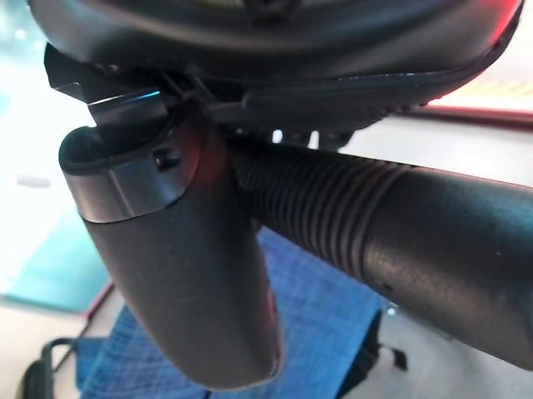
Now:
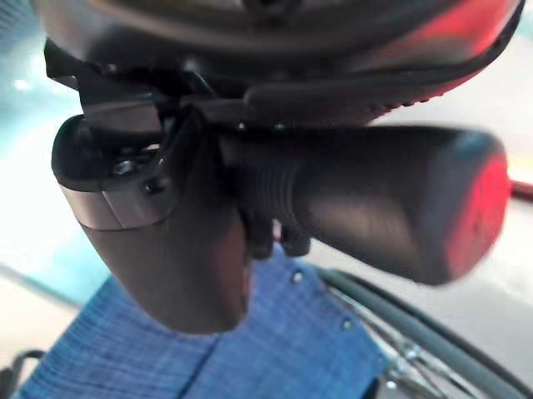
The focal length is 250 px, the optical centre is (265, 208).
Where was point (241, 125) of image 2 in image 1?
on the gripper
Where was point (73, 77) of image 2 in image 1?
on the gripper
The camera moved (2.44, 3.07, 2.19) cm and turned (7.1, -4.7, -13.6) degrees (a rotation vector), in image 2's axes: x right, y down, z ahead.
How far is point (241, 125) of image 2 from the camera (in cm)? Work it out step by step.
Match in image 1: it moves with the camera, so can't triangulate
Depth by eye ≈ 6.8 cm
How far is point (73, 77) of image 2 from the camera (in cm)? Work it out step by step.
Match in image 1: it moves with the camera, so can't triangulate
Depth by eye ≈ 5.4 cm
